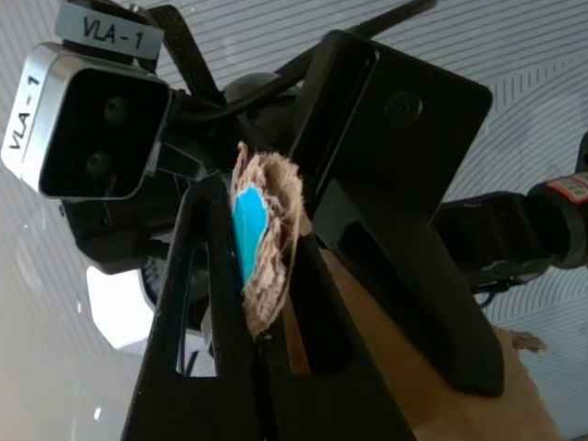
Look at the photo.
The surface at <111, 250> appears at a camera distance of 0.240 meters.
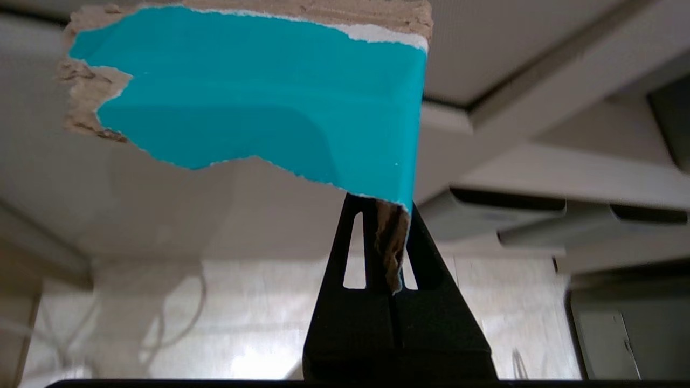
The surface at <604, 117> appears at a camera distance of 0.563 meters.
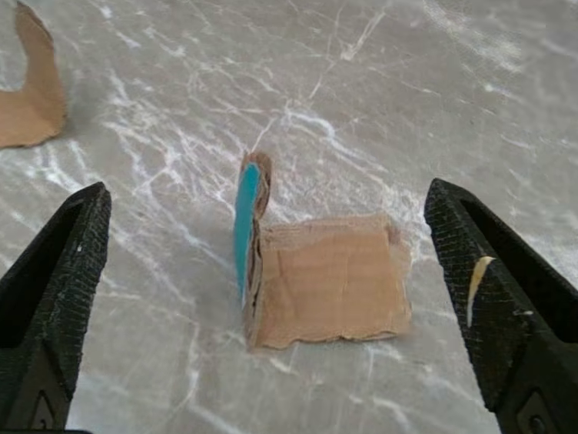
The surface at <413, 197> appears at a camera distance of 0.277 meters.
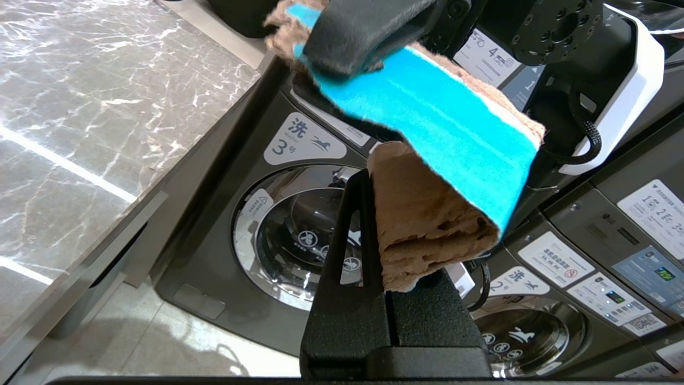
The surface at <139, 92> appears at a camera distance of 0.509 meters.
